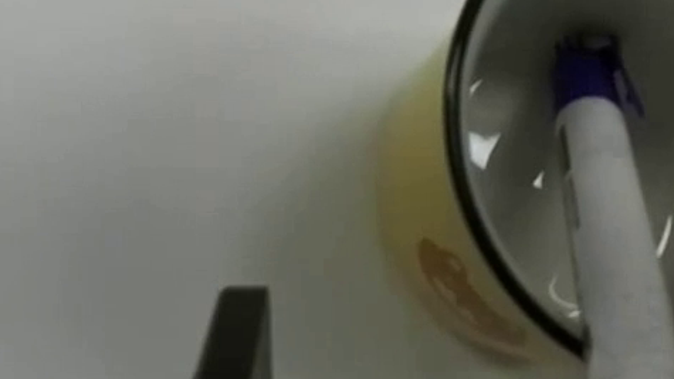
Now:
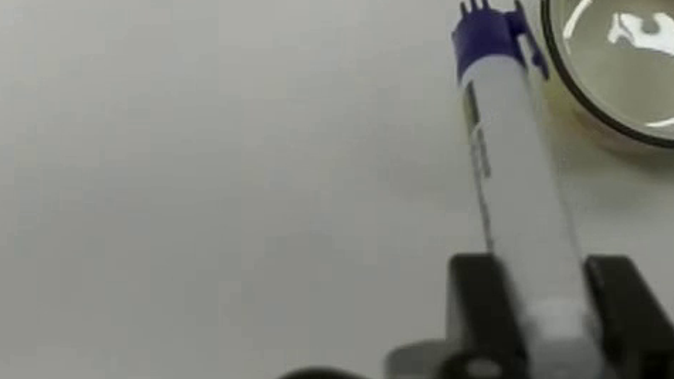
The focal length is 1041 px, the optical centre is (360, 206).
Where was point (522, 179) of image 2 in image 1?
moved
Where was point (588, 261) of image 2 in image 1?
on the gripper
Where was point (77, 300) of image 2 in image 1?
out of view
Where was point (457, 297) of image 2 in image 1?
on the gripper
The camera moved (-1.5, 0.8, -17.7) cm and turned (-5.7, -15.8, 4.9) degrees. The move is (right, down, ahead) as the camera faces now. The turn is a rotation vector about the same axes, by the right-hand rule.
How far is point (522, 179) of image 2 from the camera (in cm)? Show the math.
Match in image 1: it moved, so can't triangulate
Depth ≈ 18.7 cm
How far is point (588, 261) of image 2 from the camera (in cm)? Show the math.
Match in image 1: it moves with the camera, so can't triangulate
Depth ≈ 17.1 cm
